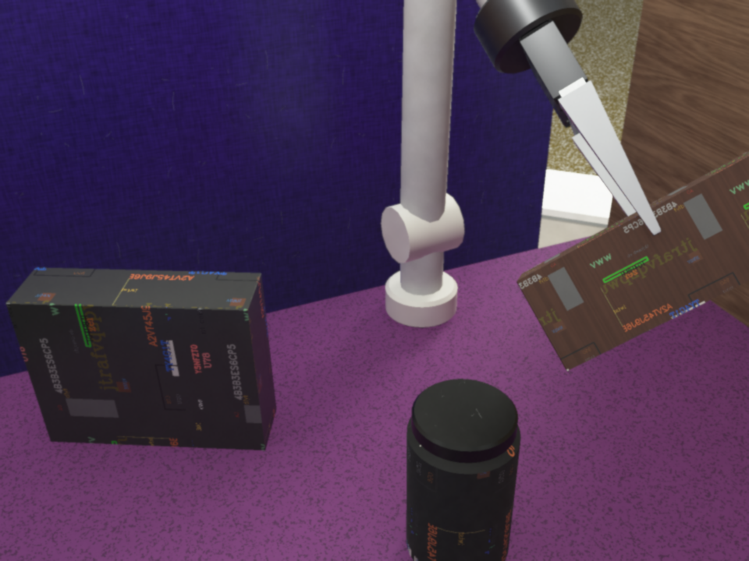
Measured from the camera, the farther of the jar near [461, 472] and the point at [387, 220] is the point at [387, 220].
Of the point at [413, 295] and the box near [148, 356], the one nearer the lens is the box near [148, 356].
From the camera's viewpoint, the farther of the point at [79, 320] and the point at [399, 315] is the point at [399, 315].
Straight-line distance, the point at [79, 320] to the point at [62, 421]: 5 inches.
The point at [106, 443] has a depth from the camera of 29 inches.
